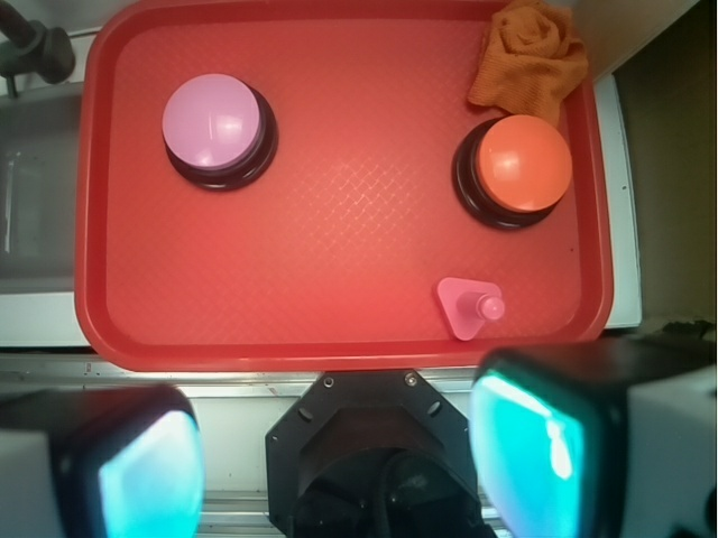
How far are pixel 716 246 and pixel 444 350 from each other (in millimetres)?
201

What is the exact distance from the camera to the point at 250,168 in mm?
272

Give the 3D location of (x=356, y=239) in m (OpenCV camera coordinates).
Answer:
(0.012, -0.027, 0.285)

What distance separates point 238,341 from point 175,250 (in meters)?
0.084

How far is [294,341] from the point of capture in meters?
0.279

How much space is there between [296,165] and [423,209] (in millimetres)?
104

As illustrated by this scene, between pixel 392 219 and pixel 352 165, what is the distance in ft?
0.171

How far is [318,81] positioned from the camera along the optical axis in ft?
0.954

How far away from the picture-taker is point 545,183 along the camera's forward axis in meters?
0.253

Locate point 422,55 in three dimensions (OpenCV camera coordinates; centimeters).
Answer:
(6.7, -18.0, 29.5)

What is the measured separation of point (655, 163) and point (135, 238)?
41.7 centimetres

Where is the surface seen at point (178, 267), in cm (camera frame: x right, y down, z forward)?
(-12.3, -0.5, 27.9)

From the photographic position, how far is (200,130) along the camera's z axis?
250 mm

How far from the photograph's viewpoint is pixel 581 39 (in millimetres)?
268

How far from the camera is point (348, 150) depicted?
288mm

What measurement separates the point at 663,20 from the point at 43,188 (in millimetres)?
463

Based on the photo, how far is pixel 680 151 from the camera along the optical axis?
0.821 feet

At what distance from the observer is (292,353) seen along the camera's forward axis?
0.270 metres
